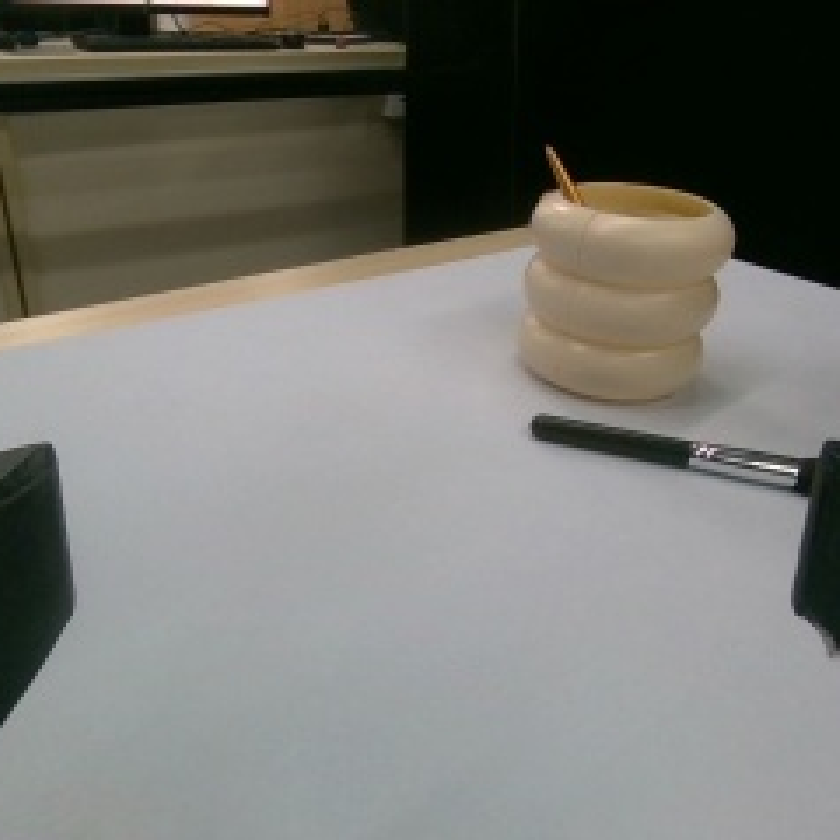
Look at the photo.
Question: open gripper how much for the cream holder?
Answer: About 98 millimetres.

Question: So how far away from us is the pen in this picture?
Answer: About 340 millimetres.

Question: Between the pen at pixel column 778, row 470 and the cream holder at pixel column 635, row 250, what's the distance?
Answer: About 121 millimetres.

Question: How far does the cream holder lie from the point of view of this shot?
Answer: About 364 millimetres.

